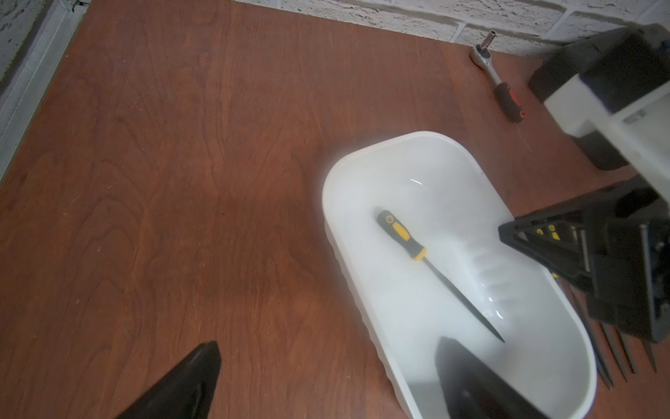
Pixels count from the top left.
Q: Is the black-and-yellow handle at (387, 220) leftward or rightward of the gripper?
A: Pretty sure it's right.
Q: If we only count the gripper's forward direction, how far is the black-and-yellow handle at (387, 220) from the fingertips in centimetres?
A: Around 16.9 centimetres forward.
